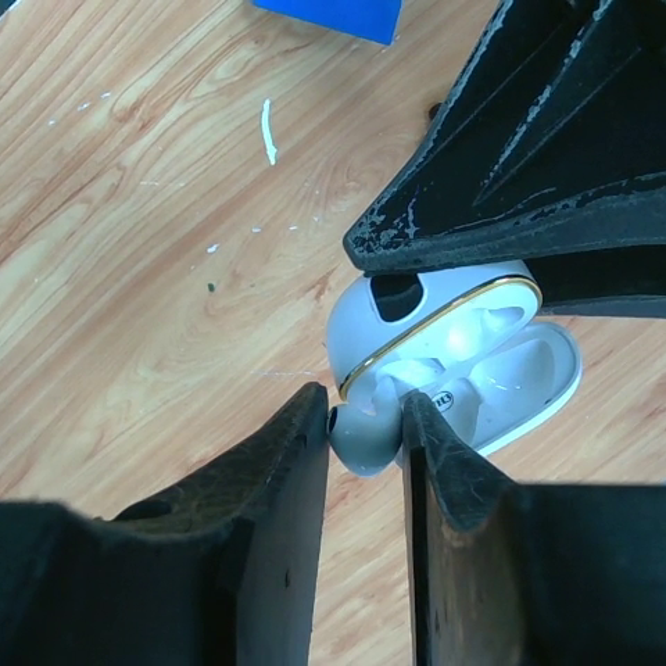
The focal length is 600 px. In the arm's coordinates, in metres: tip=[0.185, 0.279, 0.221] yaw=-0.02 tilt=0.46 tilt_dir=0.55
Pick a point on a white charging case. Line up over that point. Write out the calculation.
White charging case: at (465, 347)
Spot straight below the gripper: (364, 401)
Gap right in the image ≈ 0.022 m
Gap up in the image ≈ 0.017 m
Image right, in the arm's axes = (cos(yaw), sin(yaw)) = (cos(-0.02), sin(-0.02)) = (1.000, -0.020)
Image up, in the arm's axes = (-sin(yaw), cos(yaw)) = (0.020, 1.000)
Move = gap right × image right + gap up × image up = 0.022 × (1.000, -0.020) + 0.017 × (0.020, 1.000) = (0.022, 0.017) m
New position = tip + move = (0.185, 0.279) + (0.022, 0.017) = (0.207, 0.296) m
Distance to move = √(0.022² + 0.017²) = 0.028 m
Already lined up (within 0.02 m)? 0.028 ≥ 0.02, so no
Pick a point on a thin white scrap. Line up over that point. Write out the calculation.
Thin white scrap: at (265, 117)
Spot straight below the gripper: (364, 401)
Gap right in the image ≈ 0.023 m, ignoring height (the point only appears left of the landing spot because of the viewpoint)
Gap up in the image ≈ 0.011 m
Image right, in the arm's axes = (cos(yaw), sin(yaw)) = (cos(-0.02), sin(-0.02)) = (1.000, -0.020)
Image up, in the arm's axes = (-sin(yaw), cos(yaw)) = (0.020, 1.000)
Move = gap right × image right + gap up × image up = 0.023 × (1.000, -0.020) + 0.011 × (0.020, 1.000) = (0.023, 0.011) m
New position = tip + move = (0.185, 0.279) + (0.023, 0.011) = (0.208, 0.290) m
Distance to move = √(0.023² + 0.011²) = 0.025 m
Already lined up (within 0.02 m)? 0.025 ≥ 0.02, so no
